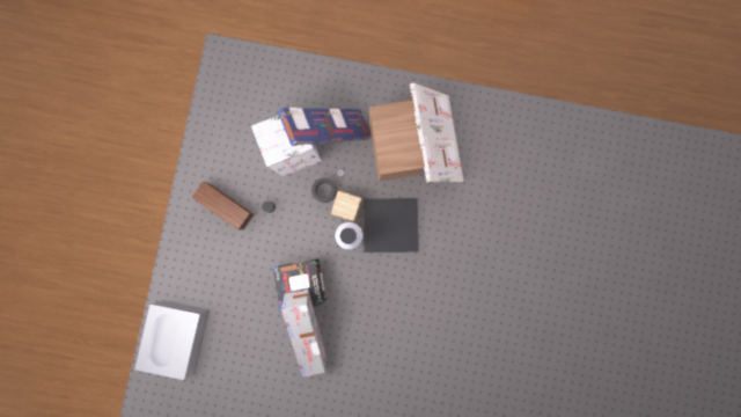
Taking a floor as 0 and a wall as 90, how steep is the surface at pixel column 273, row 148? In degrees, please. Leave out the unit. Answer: 0
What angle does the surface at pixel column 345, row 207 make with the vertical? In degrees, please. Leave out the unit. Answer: 90
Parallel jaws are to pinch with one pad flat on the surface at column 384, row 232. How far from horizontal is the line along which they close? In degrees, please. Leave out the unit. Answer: 90
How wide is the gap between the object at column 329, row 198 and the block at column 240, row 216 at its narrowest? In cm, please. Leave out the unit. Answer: 12.5
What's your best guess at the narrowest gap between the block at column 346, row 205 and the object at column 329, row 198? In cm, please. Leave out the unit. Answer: 0.7
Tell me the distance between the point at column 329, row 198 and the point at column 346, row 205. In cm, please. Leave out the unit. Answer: 4.8
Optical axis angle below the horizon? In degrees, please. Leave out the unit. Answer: 86
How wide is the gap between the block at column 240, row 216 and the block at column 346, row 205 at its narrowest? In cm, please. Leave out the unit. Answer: 15.8
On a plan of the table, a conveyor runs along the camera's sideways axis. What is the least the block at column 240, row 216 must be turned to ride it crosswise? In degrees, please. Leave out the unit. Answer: 60
